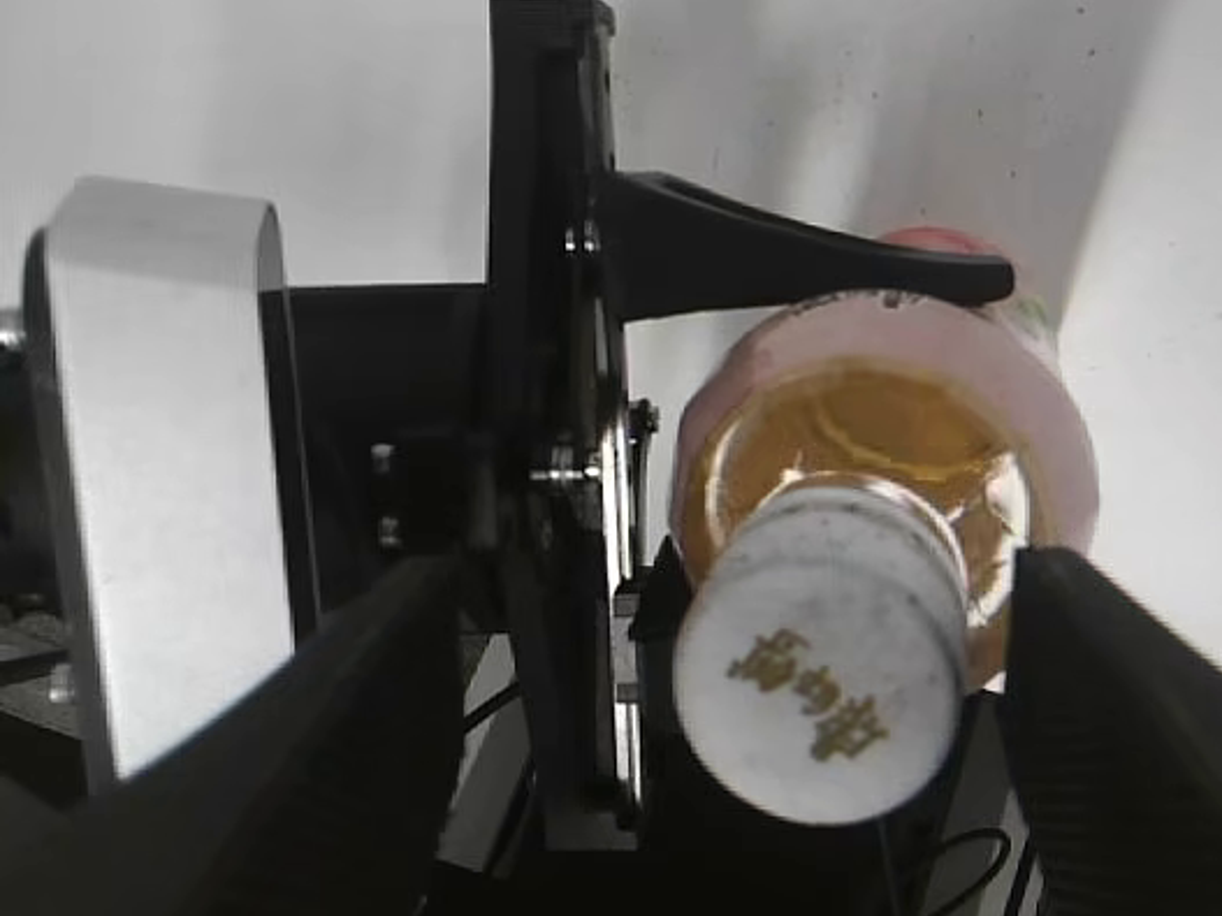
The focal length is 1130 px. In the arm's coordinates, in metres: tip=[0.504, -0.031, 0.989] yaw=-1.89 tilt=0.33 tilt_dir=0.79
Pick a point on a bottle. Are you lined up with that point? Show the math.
Bottle: at (873, 453)
Where the gripper would land: (736, 639)
Error right in the picture ≈ 0.010 m
Error up in the picture ≈ 0.012 m
Picture right, in the arm's axes = (cos(yaw), sin(yaw)) = (cos(-1.89), sin(-1.89)) = (-0.314, -0.949)
Picture up, in the arm's axes = (-sin(yaw), cos(yaw)) = (0.949, -0.314)
Move = error right * picture right + error up * picture up = 0.010 * (-0.314, -0.949) + 0.012 * (0.949, -0.314) = (0.008, -0.013) m
Goal = tip + move = (0.504, -0.031) + (0.008, -0.013) = (0.512, -0.044) m
Distance to move = sqrt(0.008^2 + (-0.013)^2) = 0.015 m
Lined up (within 0.02 m)? 0.015 < 0.02, so yes
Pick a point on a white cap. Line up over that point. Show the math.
White cap: at (822, 664)
Where the gripper would land: (736, 639)
Error right in the picture ≈ 0.011 m
Error up in the picture ≈ 0.005 m (measured in the arm's xy plane; from this camera angle, the point appears below the landing spot)
Picture right, in the arm's axes = (cos(yaw), sin(yaw)) = (cos(-1.89), sin(-1.89)) = (-0.314, -0.949)
Picture up, in the arm's axes = (-sin(yaw), cos(yaw)) = (0.949, -0.314)
Move = error right * picture right + error up * picture up = 0.011 * (-0.314, -0.949) + 0.005 * (0.949, -0.314) = (0.001, -0.012) m
Goal = tip + move = (0.504, -0.031) + (0.001, -0.012) = (0.505, -0.043) m
Distance to move = sqrt(0.001^2 + (-0.012)^2) = 0.012 m
Already lined up (within 0.02 m)? 0.012 < 0.02, so yes
